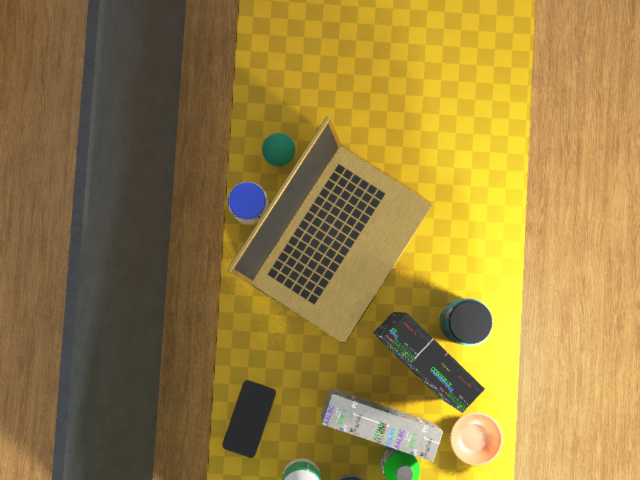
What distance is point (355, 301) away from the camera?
203.8cm

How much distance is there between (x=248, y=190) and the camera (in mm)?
1961

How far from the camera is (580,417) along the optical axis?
2964 mm

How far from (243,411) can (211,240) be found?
102.9cm

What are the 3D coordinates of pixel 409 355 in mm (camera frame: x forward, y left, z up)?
(1769, -154, -199)

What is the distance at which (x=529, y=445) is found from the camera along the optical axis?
2.956 meters

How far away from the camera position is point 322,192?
2051 mm

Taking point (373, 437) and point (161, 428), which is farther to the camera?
point (161, 428)

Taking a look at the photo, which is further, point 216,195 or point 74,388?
point 216,195

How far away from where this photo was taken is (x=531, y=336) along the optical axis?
2978 mm

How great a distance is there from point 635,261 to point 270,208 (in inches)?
60.39

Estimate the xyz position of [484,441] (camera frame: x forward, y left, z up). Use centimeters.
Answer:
(203.1, -32.5, -39.8)

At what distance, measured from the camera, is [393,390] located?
2.039 m

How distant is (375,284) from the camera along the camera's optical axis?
204.1 cm

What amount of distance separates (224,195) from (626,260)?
1.186 meters

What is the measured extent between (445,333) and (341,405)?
26.8 centimetres

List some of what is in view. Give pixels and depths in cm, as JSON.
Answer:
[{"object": "bowl", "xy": [476, 438], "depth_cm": 203.1}, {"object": "jar", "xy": [248, 202], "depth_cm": 196.0}]

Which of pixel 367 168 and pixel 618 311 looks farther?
pixel 618 311
